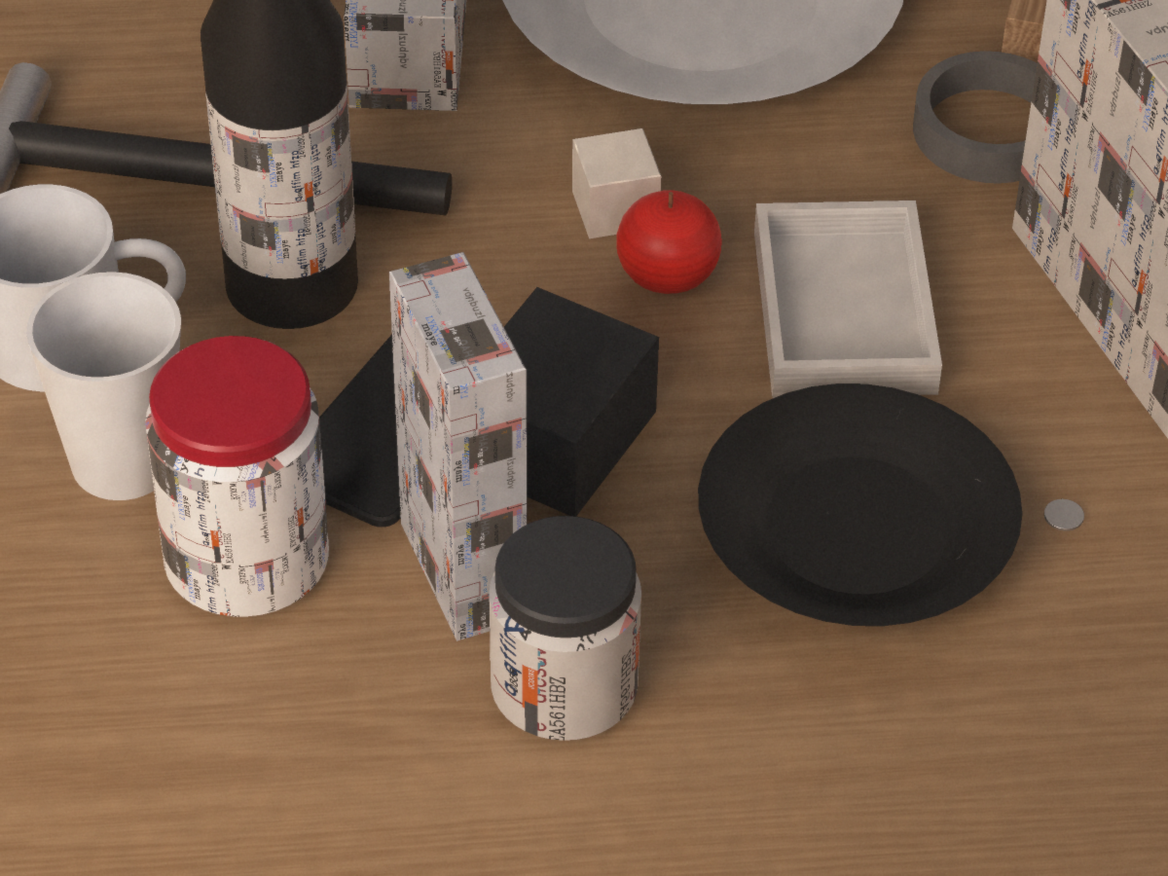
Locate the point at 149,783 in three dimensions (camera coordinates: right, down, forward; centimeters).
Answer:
(-21.6, 17.2, 158.2)

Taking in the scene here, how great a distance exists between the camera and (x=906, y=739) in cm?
160.6

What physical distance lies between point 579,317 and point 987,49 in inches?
15.54

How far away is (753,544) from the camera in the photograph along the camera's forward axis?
168.0cm

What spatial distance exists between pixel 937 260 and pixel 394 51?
0.345 m

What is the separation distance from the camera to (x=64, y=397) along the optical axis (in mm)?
1642

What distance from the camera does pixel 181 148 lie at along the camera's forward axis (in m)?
1.861

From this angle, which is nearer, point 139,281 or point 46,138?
point 139,281

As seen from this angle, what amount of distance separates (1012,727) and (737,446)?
0.726ft

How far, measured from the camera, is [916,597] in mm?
1655

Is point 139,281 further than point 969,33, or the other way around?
point 969,33

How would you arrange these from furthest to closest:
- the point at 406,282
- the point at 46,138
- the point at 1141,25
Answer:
the point at 46,138, the point at 1141,25, the point at 406,282

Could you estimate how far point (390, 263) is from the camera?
183.4 cm

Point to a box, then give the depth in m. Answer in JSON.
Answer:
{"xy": [580, 395], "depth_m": 1.681}

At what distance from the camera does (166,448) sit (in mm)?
1579

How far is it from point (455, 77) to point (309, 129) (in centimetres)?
22.7

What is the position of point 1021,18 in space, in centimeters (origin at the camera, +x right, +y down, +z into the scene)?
(26.4, -25.3, 191.7)

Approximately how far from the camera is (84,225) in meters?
1.769
